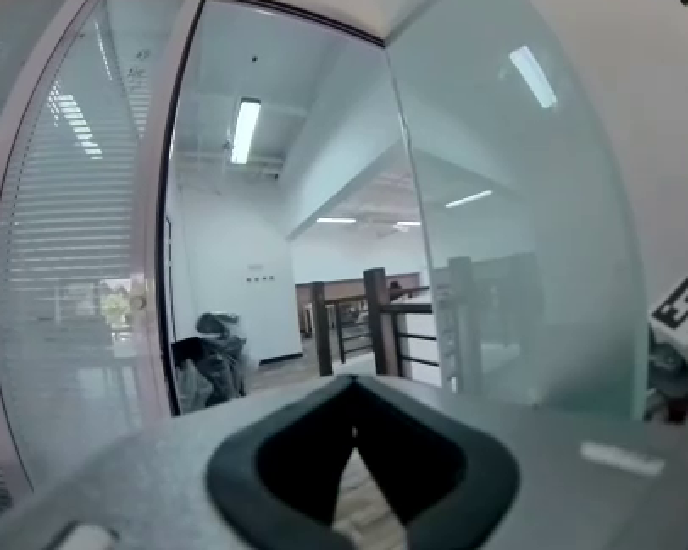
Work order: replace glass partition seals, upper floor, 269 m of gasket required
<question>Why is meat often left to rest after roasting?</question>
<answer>Resting lets the juices settle back through the meat, so less runs out when it is carved.</answer>
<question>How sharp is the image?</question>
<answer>Somewhat soft, with wide-angle distortion</answer>
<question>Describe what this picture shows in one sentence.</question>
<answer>A wide-angle view from a gripper, with its dark fingers over a grey surface, looks through glass panels into a bright white-walled space with dark railings and something wrapped in plastic by the wall.</answer>
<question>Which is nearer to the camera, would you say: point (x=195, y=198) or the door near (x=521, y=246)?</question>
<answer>The door near (x=521, y=246).</answer>
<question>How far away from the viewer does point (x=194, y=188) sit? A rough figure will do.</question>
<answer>About 344 cm.</answer>
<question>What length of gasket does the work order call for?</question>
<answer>The work order calls for 269 m of gasket.</answer>
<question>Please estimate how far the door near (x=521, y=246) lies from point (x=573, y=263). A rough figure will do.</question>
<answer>About 16 cm.</answer>
